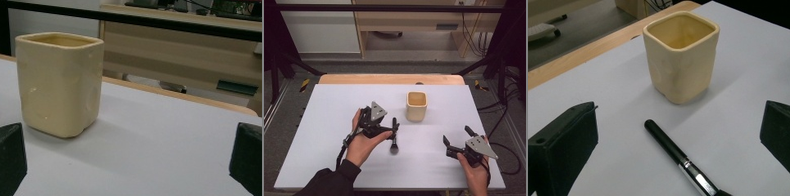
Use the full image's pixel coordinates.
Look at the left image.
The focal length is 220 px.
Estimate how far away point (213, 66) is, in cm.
127.7
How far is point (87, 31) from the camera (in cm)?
145.8
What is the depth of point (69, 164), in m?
0.229
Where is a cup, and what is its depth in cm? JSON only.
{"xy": [60, 84], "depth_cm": 22.6}
